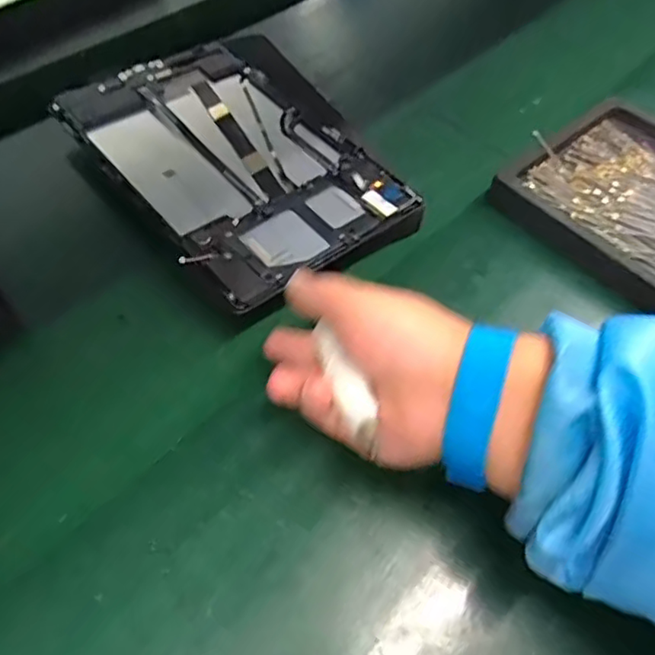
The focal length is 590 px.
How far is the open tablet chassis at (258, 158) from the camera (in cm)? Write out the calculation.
Opposite edges: (49, 106), (422, 216)
Real span ≈ 27.5 cm
Apparent span = sqrt((422 - 49)^2 + (216 - 106)^2) = 389 px
Distance = focal length * real span / apparent span = 590 * 27.5 / 389 = 41.7 cm
